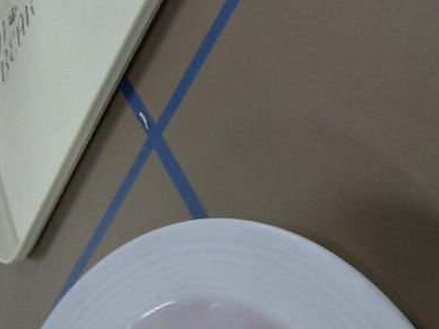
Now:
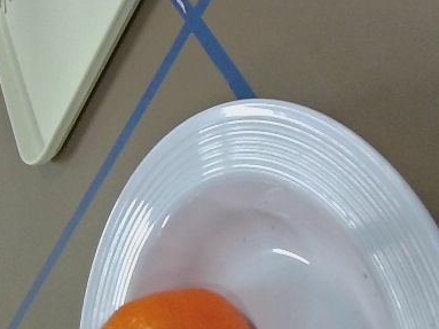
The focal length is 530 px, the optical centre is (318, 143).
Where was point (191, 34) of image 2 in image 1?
[153, 151]
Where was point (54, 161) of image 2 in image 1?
[29, 257]
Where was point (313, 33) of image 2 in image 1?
[265, 169]
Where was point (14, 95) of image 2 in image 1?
out of view
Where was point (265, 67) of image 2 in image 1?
[221, 195]
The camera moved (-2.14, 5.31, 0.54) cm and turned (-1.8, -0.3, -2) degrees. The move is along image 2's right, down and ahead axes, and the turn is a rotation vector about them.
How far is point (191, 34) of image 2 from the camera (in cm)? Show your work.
In image 1: (153, 151)
Lens distortion: small
With the camera's turn undone = (153, 151) rotated by (1.8, 0.3, 2) degrees = (156, 129)
Shift in y = 129 - 34 = 95 px
Pixels from centre = 129 - 143 = -14 px
Depth = (focal length · move down - pixels from centre · move ahead) / shift = (530 · 5.31 - (-14) · 0.54) / 95 = (2814.3 - (-7.56)) / 95 = 2821.86 / 95 = 29.7 cm
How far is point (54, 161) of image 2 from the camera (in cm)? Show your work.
In image 1: (29, 257)
Lens distortion: small
With the camera's turn undone = (29, 257) rotated by (1.8, 0.3, 2) degrees = (31, 229)
Shift in y = 229 - 161 = 68 px
Pixels from centre = 229 - 143 = 86 px
Depth = (focal length · move down - pixels from centre · move ahead) / shift = (530 · 5.31 - 86 · 0.54) / 68 = (2814.3 - 46.44) / 68 = 2767.86 / 68 = 40.7 cm
